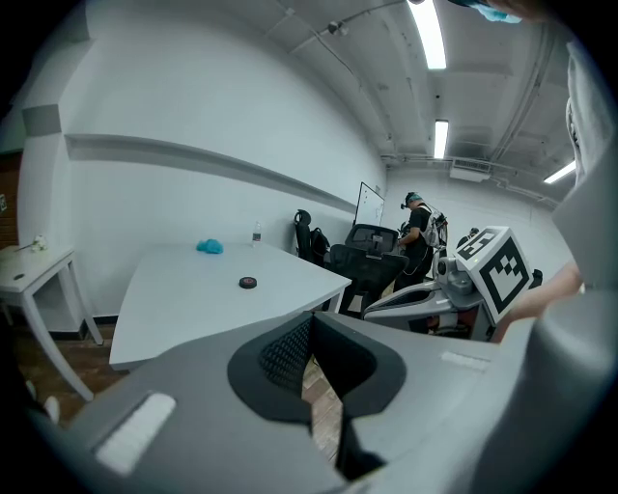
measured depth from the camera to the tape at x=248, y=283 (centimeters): 56.4
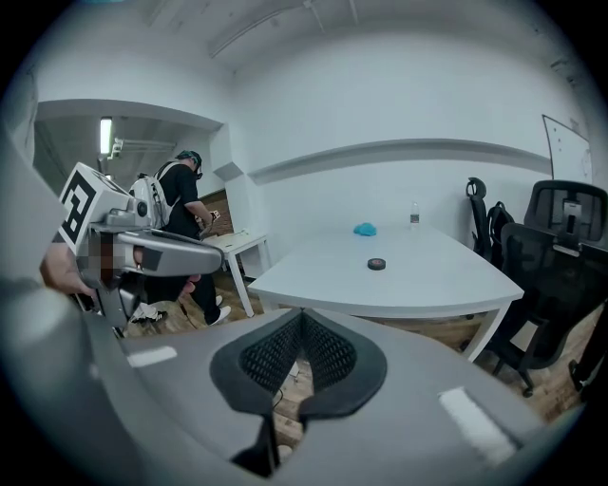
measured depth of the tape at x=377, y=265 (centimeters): 52.1
